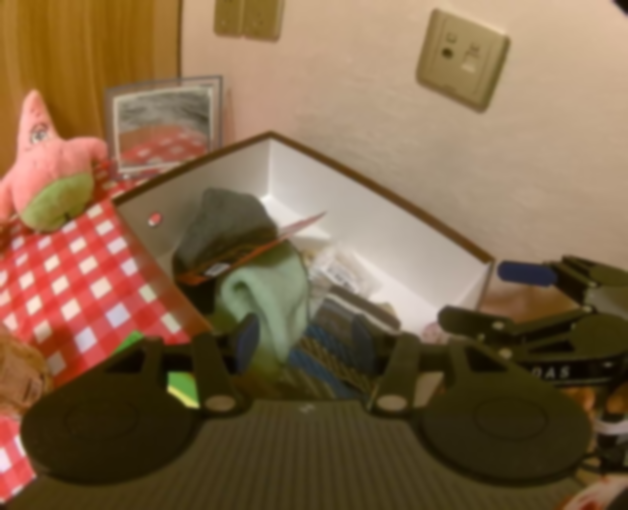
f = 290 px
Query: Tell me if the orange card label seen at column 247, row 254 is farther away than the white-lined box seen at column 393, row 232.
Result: no
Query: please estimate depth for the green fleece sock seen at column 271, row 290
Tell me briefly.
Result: Roughly 0.256 m from the viewpoint.
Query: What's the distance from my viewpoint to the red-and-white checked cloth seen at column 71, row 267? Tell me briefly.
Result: That's 0.323 m.
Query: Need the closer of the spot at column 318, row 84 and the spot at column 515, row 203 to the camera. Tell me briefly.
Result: The closer one is the spot at column 515, row 203.
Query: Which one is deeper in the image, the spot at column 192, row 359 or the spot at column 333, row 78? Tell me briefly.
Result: The spot at column 333, row 78, by depth.
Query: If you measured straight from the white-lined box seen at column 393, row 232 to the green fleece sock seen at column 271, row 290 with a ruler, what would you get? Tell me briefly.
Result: Roughly 0.172 m.
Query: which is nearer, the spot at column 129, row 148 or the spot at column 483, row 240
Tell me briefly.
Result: The spot at column 483, row 240 is in front.
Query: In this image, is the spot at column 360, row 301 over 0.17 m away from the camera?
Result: yes
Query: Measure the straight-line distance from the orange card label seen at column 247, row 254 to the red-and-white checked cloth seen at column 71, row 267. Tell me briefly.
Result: I get 0.288 m.
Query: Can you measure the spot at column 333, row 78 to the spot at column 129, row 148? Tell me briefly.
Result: My estimate is 0.371 m.
